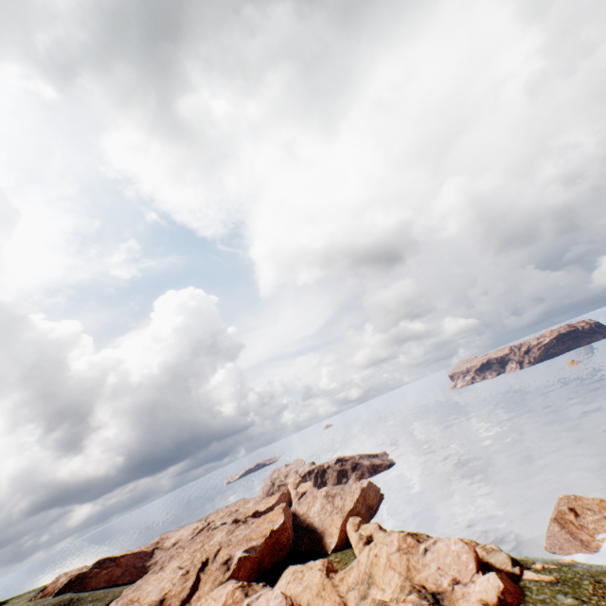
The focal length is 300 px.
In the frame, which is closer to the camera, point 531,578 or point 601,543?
point 531,578

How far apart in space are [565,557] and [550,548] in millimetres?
2018

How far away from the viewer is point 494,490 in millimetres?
67188

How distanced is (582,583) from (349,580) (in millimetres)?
28787

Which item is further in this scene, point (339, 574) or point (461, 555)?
point (339, 574)

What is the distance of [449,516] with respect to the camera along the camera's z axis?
64.6 metres

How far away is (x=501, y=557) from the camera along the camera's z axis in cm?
4209

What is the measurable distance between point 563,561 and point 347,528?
40.3 metres

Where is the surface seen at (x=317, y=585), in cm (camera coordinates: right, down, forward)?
(221, 4247, 4553)

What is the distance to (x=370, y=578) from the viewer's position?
1683 inches

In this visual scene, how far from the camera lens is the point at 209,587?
2154 inches

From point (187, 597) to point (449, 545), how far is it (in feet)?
158

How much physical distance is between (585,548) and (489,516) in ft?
61.1

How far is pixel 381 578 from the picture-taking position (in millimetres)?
41875

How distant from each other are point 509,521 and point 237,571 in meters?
50.5

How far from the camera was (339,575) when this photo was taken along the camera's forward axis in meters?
48.1

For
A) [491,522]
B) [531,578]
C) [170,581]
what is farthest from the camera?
[170,581]

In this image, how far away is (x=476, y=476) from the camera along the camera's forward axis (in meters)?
76.9

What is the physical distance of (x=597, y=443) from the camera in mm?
67812

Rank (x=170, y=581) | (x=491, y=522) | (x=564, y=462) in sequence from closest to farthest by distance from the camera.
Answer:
(x=491, y=522)
(x=170, y=581)
(x=564, y=462)

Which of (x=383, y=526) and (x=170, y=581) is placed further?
(x=383, y=526)

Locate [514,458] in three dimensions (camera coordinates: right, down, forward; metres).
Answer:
(54.30, 39.97, 77.75)

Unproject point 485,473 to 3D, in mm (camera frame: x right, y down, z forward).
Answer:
(45982, 43116, 76438)
